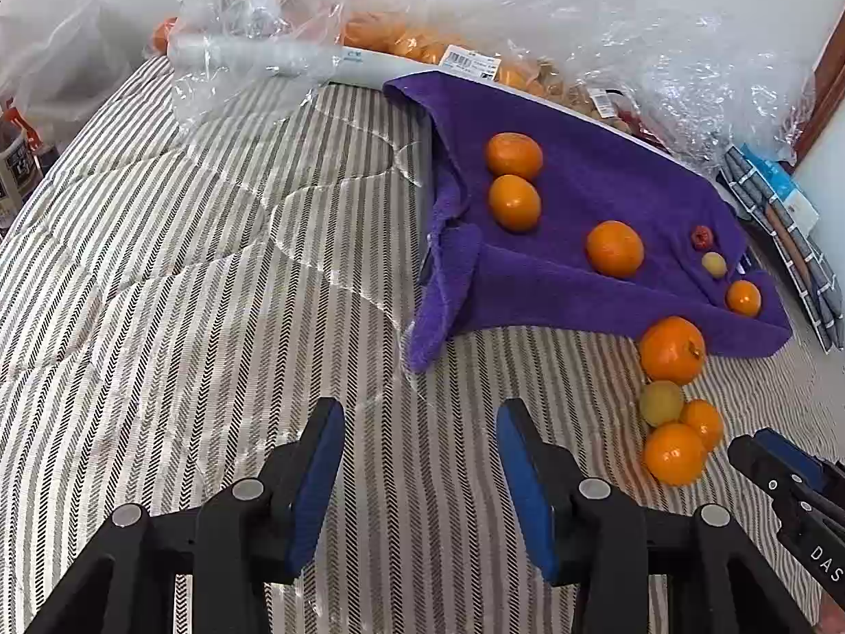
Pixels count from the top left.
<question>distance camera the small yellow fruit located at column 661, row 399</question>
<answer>7.7 inches</answer>
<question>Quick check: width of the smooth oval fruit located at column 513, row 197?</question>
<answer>1.4 inches</answer>
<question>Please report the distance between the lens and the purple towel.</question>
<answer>7.8 inches</answer>
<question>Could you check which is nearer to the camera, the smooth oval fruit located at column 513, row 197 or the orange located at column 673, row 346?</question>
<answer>The orange</answer>
